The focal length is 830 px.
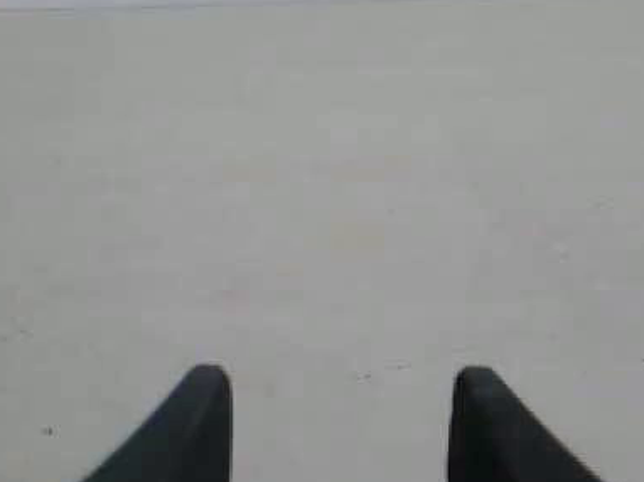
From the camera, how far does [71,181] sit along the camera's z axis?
45.3cm

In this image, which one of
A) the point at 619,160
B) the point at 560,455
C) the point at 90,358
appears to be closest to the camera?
the point at 560,455

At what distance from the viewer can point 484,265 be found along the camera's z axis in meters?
0.387

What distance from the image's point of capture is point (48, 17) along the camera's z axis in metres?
0.632

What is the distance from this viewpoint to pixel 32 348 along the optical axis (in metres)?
0.354

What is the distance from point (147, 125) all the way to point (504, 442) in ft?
1.417

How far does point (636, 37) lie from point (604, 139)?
0.149m

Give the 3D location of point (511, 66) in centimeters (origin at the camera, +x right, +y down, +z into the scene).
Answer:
(12.8, -11.7, 55.0)

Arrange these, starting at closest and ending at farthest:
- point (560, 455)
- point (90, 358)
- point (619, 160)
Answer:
point (560, 455) < point (90, 358) < point (619, 160)

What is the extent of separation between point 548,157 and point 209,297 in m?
0.208

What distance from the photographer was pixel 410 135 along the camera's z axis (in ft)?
1.582

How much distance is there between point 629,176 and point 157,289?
0.253m

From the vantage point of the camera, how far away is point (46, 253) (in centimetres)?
40.4

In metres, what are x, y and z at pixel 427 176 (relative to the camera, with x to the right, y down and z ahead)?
(0.057, -0.035, 0.448)

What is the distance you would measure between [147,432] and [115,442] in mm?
229

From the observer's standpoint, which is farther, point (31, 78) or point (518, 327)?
point (31, 78)

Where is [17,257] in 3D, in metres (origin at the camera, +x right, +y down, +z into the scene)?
(-0.144, 0.007, 0.402)

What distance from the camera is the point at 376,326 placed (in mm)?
357

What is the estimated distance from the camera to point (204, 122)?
501 millimetres

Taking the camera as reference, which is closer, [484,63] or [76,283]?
[76,283]

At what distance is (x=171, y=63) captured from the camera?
565mm

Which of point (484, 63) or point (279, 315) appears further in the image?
point (484, 63)

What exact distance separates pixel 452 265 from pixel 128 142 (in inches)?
8.24
